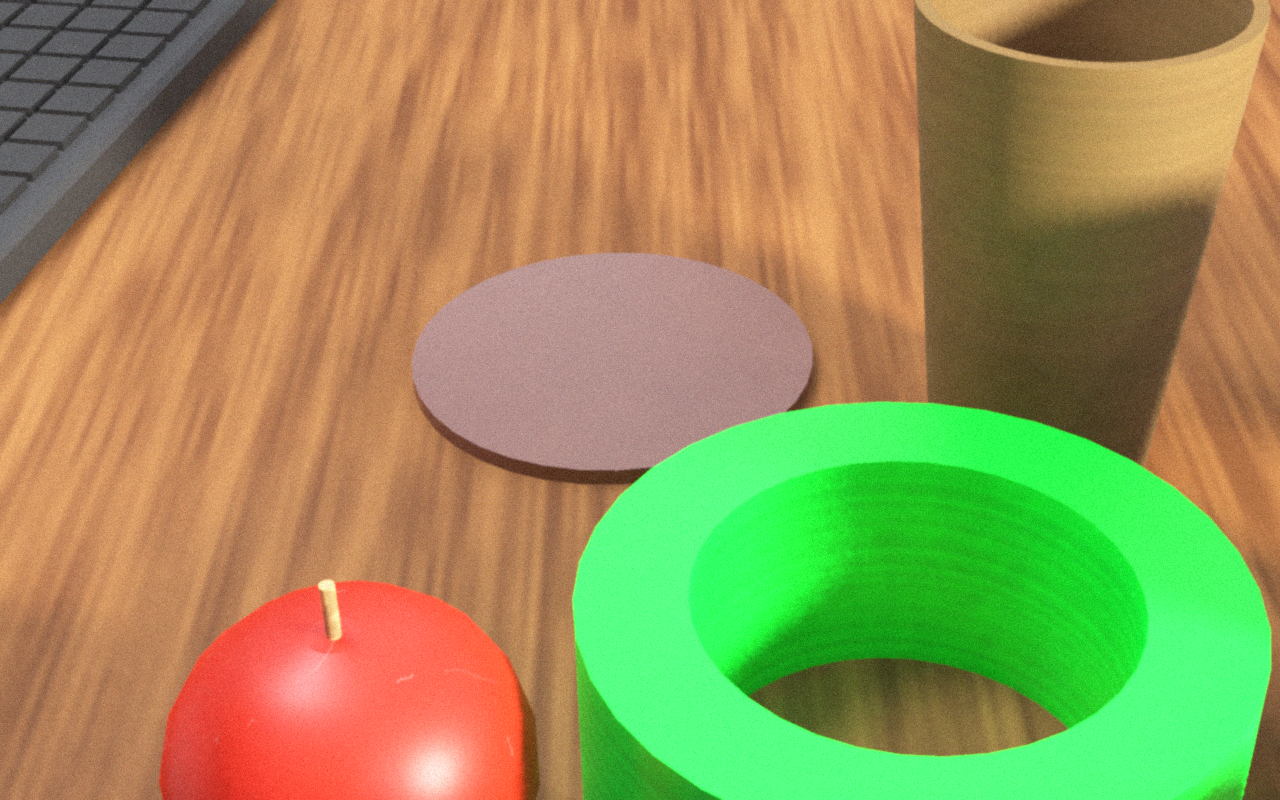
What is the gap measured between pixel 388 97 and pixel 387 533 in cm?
22.2

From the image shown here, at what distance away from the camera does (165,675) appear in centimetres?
37.8

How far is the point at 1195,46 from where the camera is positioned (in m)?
0.391

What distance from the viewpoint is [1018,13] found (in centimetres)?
40.3

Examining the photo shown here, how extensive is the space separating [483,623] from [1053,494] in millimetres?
119

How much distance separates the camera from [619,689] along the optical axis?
302 millimetres

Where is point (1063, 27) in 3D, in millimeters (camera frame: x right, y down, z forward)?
(90, -79, 405)

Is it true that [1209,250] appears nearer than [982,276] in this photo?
No

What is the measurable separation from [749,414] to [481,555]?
0.245ft

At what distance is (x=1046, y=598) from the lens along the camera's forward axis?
1.158ft

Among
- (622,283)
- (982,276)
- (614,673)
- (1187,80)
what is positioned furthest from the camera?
(622,283)

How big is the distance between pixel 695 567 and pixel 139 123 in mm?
302

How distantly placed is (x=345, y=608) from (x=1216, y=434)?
22.4 cm

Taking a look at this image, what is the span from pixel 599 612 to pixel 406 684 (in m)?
0.038

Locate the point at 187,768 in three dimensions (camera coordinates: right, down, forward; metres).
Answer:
(-0.070, 0.057, 0.296)

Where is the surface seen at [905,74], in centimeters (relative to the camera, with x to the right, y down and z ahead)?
(8.4, -10.3, 60.4)

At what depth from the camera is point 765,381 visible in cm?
45.3

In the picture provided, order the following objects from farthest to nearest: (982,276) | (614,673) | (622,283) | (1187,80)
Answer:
(622,283) → (982,276) → (1187,80) → (614,673)

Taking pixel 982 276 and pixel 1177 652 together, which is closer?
pixel 1177 652

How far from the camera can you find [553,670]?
37.7 cm

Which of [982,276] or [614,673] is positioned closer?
[614,673]

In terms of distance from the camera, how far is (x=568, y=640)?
385 millimetres

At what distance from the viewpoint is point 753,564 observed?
35.2cm
